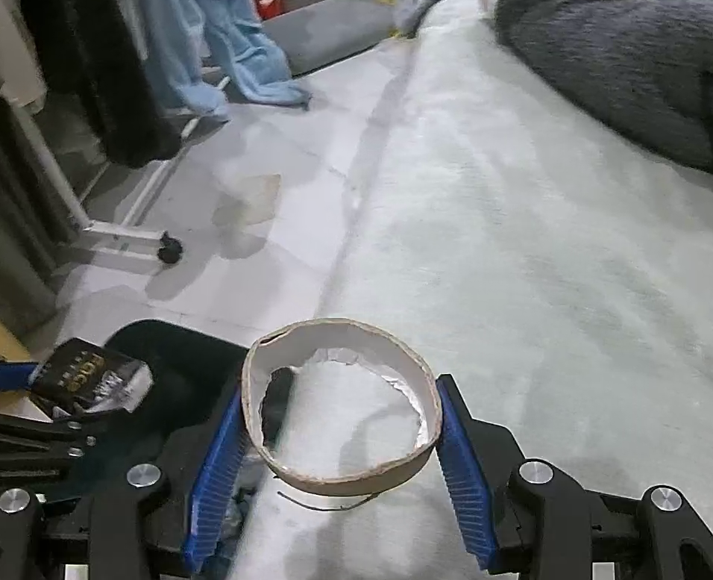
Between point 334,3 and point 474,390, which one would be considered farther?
point 334,3

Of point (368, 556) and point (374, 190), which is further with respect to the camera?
point (374, 190)

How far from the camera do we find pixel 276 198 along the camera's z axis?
2.975ft

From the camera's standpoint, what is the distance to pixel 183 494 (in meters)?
0.07

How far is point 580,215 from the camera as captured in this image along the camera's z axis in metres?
0.26

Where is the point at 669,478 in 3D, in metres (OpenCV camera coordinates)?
(0.146, 0.089, 0.164)

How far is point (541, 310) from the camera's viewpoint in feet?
0.73

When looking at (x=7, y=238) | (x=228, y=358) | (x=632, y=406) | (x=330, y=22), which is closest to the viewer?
(x=632, y=406)

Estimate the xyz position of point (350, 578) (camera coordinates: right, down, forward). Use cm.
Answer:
(-0.1, 11.7, 15.9)

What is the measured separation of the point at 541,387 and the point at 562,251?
8.7 centimetres

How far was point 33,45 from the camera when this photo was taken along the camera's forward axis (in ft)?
1.33

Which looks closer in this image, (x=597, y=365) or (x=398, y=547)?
(x=398, y=547)

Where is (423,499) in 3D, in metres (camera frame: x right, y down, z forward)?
(0.028, 0.087, 0.176)

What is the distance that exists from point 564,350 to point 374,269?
0.389ft

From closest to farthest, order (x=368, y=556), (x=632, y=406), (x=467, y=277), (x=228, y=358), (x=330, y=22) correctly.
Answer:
(x=368, y=556)
(x=632, y=406)
(x=467, y=277)
(x=228, y=358)
(x=330, y=22)

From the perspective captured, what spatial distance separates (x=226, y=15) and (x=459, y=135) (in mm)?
1008

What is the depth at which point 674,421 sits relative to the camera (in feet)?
0.59

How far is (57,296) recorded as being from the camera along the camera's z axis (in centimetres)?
78.2

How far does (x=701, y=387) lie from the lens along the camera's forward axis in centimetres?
18.8

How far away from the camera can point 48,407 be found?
212mm

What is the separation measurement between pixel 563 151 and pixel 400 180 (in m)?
0.12

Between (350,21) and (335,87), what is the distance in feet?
0.96

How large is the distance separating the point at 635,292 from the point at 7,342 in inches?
33.12
